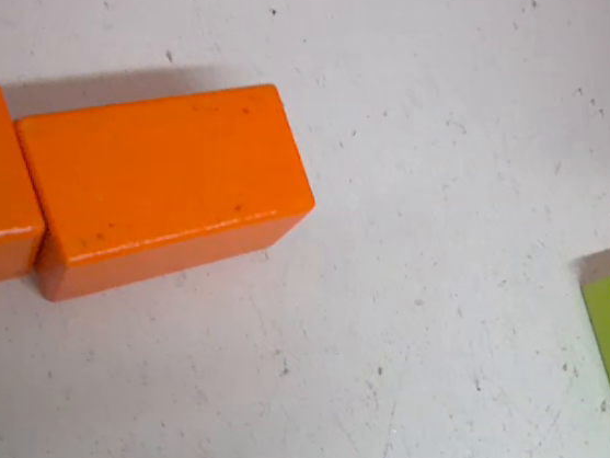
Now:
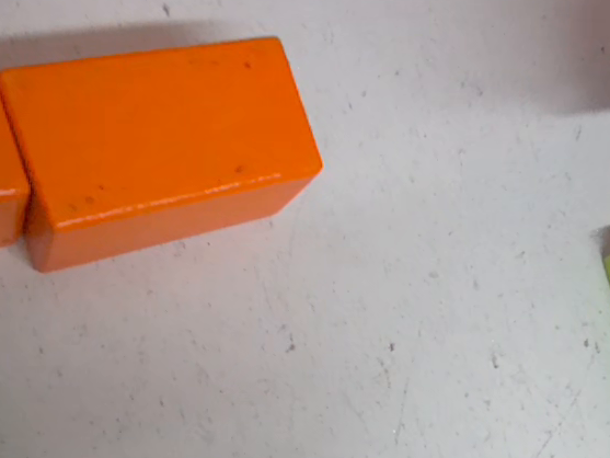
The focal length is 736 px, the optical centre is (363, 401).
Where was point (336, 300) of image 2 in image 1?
[327, 327]
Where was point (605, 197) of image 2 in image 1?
[582, 229]
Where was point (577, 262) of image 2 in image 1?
[556, 290]
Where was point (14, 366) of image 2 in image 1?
[25, 389]
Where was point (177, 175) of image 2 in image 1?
[181, 213]
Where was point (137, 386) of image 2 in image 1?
[140, 408]
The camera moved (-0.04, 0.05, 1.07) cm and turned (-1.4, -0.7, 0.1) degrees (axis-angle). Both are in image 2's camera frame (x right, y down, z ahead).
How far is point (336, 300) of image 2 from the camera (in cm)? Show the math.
In image 1: (327, 327)
Lens distortion: small, but non-square pixels can throw off triangulation
Depth ≈ 18.6 cm
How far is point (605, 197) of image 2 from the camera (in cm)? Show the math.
In image 1: (582, 229)
Lens distortion: small, but non-square pixels can throw off triangulation
Depth ≈ 23.9 cm
